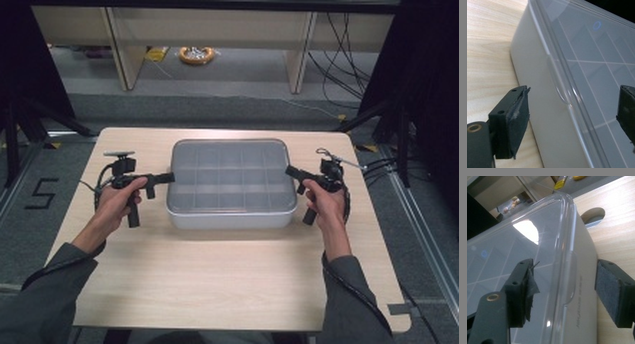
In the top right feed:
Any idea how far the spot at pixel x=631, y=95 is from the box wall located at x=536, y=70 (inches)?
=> 3.7 inches
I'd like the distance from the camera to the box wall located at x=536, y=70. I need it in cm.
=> 15.3 centimeters
